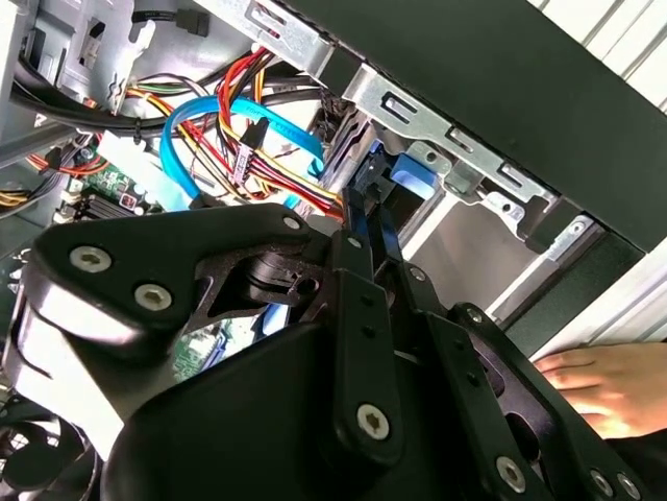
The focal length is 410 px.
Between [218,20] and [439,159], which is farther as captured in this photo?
[218,20]

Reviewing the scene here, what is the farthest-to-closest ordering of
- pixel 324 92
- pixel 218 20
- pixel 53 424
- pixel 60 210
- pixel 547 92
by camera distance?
pixel 53 424
pixel 60 210
pixel 218 20
pixel 324 92
pixel 547 92

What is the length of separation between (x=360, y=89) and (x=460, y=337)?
0.260 feet

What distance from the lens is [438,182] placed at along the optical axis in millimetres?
152

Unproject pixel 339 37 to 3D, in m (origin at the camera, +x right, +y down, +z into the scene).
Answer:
(0.002, -0.060, 0.117)

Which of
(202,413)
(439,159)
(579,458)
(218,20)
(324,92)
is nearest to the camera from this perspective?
(202,413)

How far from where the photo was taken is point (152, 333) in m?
0.066

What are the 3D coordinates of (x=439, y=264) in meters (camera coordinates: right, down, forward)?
(0.071, 0.011, 0.273)

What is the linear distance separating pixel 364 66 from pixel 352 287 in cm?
7.0

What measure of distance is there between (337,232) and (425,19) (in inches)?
2.55

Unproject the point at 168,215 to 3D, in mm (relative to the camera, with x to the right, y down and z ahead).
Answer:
(-36, -7, 90)

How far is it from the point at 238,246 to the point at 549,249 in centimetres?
11.8

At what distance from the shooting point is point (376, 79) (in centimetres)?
12.5

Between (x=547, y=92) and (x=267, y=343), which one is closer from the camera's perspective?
(x=267, y=343)

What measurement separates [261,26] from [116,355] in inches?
3.85

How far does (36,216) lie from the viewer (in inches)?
12.92

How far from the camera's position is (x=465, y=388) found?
82 mm

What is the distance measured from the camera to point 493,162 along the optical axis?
0.137 m

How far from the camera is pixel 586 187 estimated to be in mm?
136

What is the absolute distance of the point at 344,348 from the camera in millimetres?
77

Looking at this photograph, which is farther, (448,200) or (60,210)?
(60,210)

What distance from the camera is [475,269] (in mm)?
225

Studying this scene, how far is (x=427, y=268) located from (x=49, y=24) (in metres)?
0.290
